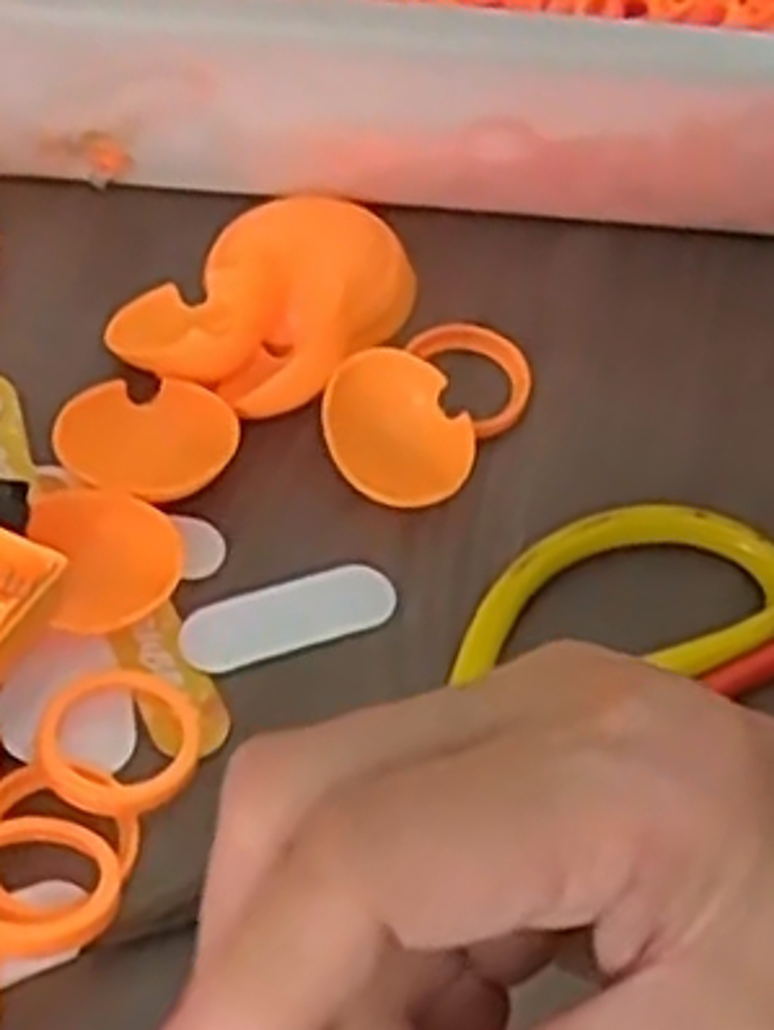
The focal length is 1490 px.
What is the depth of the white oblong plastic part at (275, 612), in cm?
35.0
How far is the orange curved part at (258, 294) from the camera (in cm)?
39.2
